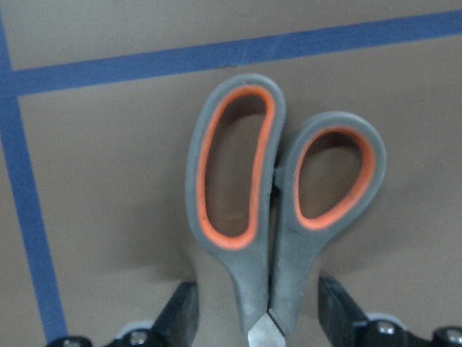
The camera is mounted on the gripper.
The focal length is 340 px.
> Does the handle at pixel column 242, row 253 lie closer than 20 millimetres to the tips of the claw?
no
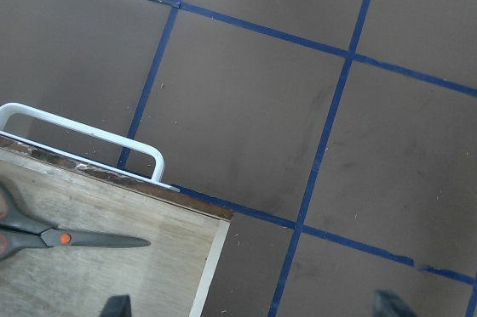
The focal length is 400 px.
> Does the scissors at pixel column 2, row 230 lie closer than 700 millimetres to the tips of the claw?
yes
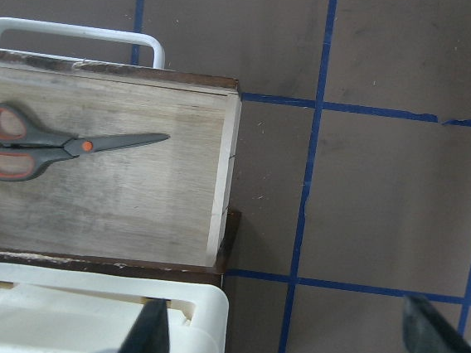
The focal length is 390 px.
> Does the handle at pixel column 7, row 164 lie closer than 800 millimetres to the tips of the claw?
yes
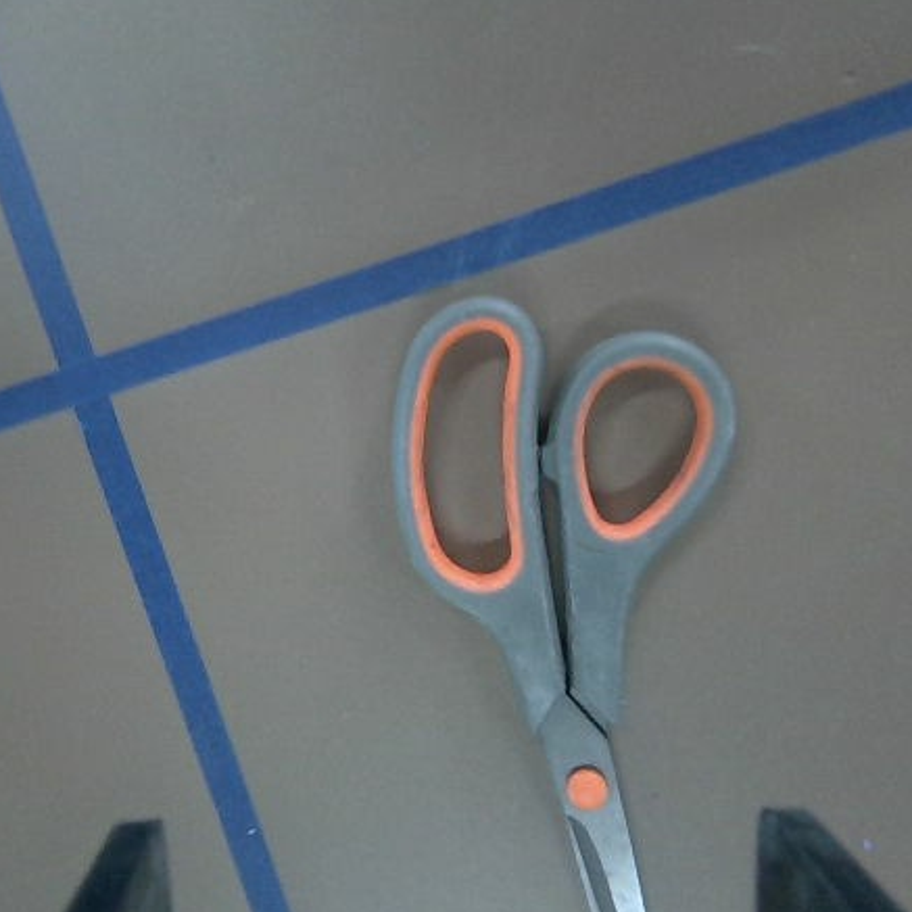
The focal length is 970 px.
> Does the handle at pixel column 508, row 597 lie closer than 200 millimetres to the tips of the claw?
yes
